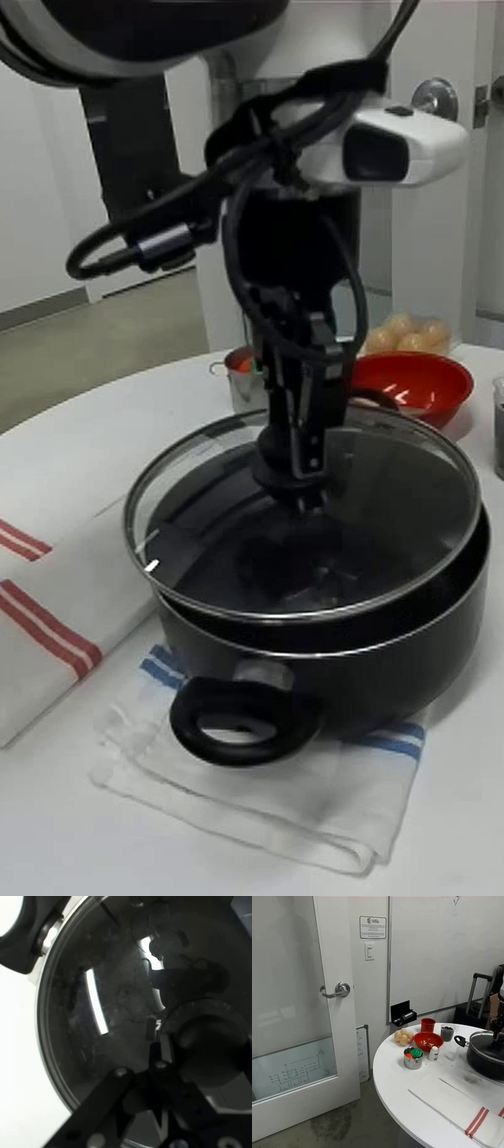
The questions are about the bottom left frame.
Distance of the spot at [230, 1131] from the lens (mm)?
74 millimeters.
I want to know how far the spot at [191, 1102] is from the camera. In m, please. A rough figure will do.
0.09 meters.
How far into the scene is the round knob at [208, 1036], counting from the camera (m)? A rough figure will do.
0.14 meters.
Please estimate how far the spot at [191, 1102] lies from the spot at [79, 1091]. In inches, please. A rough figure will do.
6 inches.
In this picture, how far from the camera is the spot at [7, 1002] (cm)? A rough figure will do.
35 centimeters.
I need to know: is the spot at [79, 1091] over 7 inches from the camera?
Yes.
